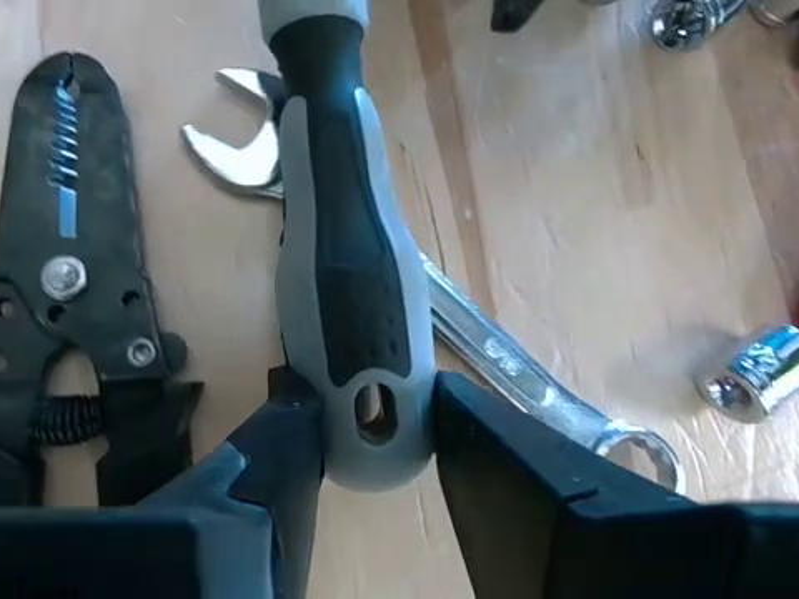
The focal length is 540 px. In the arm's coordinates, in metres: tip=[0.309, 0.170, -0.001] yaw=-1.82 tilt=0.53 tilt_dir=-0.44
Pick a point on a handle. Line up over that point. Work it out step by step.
Handle: at (345, 283)
Spot straight below the gripper: (382, 393)
Error right in the picture ~ -0.009 m
Error up in the picture ~ 0.019 m
Picture right, in the arm's axes = (cos(yaw), sin(yaw)) = (cos(-1.82), sin(-1.82)) = (-0.247, -0.969)
Picture up, in the arm's axes = (-sin(yaw), cos(yaw)) = (0.969, -0.247)
Move = error right * picture right + error up * picture up = -0.009 * (-0.247, -0.969) + 0.019 * (0.969, -0.247) = (0.021, 0.004) m
Target = tip + move = (0.309, 0.170) + (0.021, 0.004) = (0.330, 0.174) m
Distance to move = sqrt(0.021**2 + 0.004**2) = 0.021 m
Lined up before moving (within 0.02 m)? 0.021 >= 0.02, so no
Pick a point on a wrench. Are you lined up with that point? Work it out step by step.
Wrench: at (520, 375)
Spot straight below the gripper: (382, 393)
Error right in the picture ~ 0.035 m
Error up in the picture ~ 0.004 m
Picture right, in the arm's axes = (cos(yaw), sin(yaw)) = (cos(-1.82), sin(-1.82)) = (-0.247, -0.969)
Picture up, in the arm's axes = (-sin(yaw), cos(yaw)) = (0.969, -0.247)
Move = error right * picture right + error up * picture up = 0.035 * (-0.247, -0.969) + 0.004 * (0.969, -0.247) = (-0.005, -0.035) m
Target = tip + move = (0.309, 0.170) + (-0.005, -0.035) = (0.304, 0.135) m
Distance to move = sqrt((-0.005)**2 + (-0.035)**2) = 0.035 m
Lined up (within 0.02 m)? 0.035 >= 0.02, so no
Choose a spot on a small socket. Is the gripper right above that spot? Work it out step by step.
Small socket: at (761, 366)
Spot straight below the gripper: (382, 393)
Error right in the picture ~ 0.090 m
Error up in the picture ~ 0.006 m
Picture right, in the arm's axes = (cos(yaw), sin(yaw)) = (cos(-1.82), sin(-1.82)) = (-0.247, -0.969)
Picture up, in the arm's axes = (-sin(yaw), cos(yaw)) = (0.969, -0.247)
Move = error right * picture right + error up * picture up = 0.090 * (-0.247, -0.969) + 0.006 * (0.969, -0.247) = (-0.016, -0.089) m
Target = tip + move = (0.309, 0.170) + (-0.016, -0.089) = (0.293, 0.081) m
Distance to move = sqrt((-0.016)**2 + (-0.089)**2) = 0.090 m
Lined up (within 0.02 m)? 0.090 >= 0.02, so no
